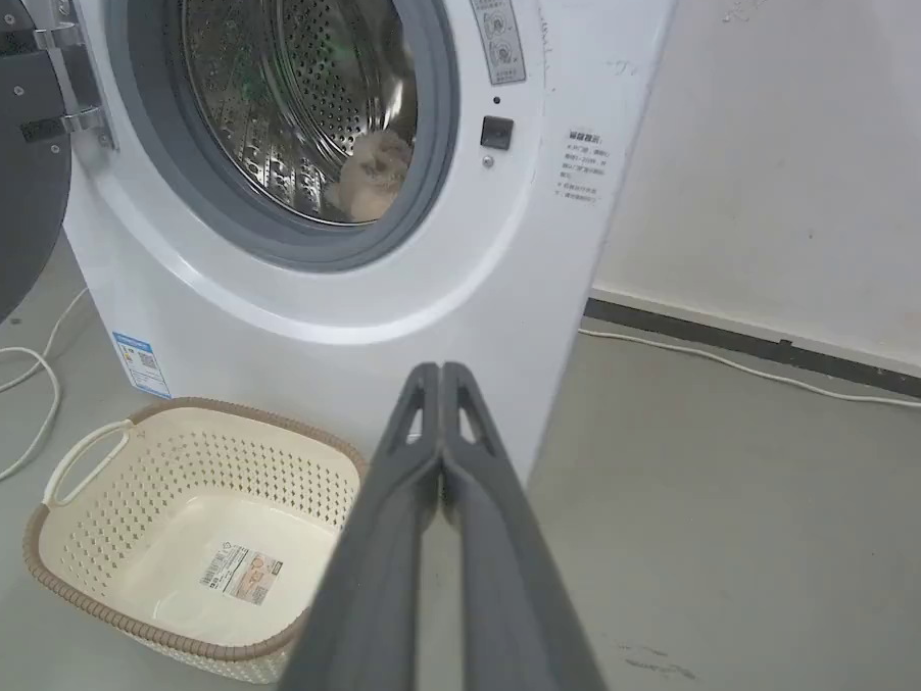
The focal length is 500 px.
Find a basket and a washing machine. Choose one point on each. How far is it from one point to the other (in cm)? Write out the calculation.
Basket: at (183, 543), depth ≈ 60.6 cm
Washing machine: at (320, 157), depth ≈ 81.8 cm
Difference across the image ≈ 56.7 cm
Depth difference = 81.8 − 60.6 = 21.2 cm
Distance = √(difference across the image² + depth difference²) = √(56.7² + 21.2²) = 60.5 cm
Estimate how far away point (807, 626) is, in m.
0.568
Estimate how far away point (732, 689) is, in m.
0.516
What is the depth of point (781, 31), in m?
0.663
